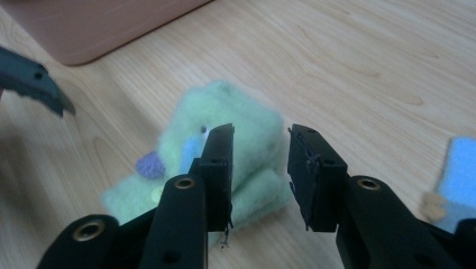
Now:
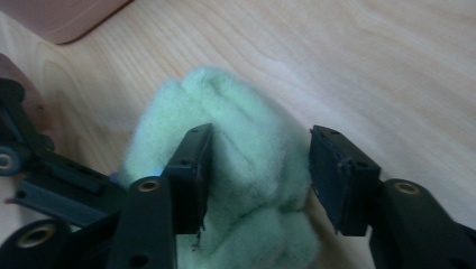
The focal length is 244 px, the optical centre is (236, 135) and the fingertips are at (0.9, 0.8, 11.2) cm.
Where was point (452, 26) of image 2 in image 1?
[354, 76]
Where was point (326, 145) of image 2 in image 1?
[300, 143]
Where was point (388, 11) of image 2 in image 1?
[320, 64]
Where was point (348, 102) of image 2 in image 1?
[302, 115]
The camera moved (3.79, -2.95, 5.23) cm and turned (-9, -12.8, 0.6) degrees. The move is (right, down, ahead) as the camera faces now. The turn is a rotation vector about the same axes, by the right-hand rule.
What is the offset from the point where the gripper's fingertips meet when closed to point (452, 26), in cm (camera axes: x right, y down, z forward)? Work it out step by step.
In image 1: (354, 76)
Lens distortion: small, but the shift is too small to rely on once the turn is undone
Estimated depth ≈ 12.7 cm
Right of the camera = (x − centre x) × depth / focal length = (452 − 236) × 12.7 / 244 = 11.2 cm
Down from the camera = (y − centre y) × depth / focal length = (26 − 135) × 12.7 / 244 = -5.7 cm
From the fingertips = (right, down, depth) − fingertips = (11.2, -5.7, 12.7) − (0.9, 0.8, 11.2) = (10.3, -6.5, 1.5) cm
Is that point where the fingertips would close? no
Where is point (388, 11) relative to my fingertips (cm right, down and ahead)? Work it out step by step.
In image 1: (320, 64)
Lens distortion: small
Corrected for the turn = (320, 64) rotated by (9, 12.8, -0.6) degrees = (395, 7)
Shift in x = 395 − 388 = 7 px, too small to triangulate
Estimated depth ≈ 13.9 cm
Right of the camera = (x − centre x) × depth / focal length = (388 − 236) × 13.9 / 244 = 8.7 cm
Down from the camera = (y − centre y) × depth / focal length = (11 − 135) × 13.9 / 244 = -7.1 cm
From the fingertips = (right, down, depth) − fingertips = (8.7, -7.1, 13.9) − (0.9, 0.8, 11.2) = (7.8, -7.9, 2.7) cm
Is that point where the fingertips would close? no
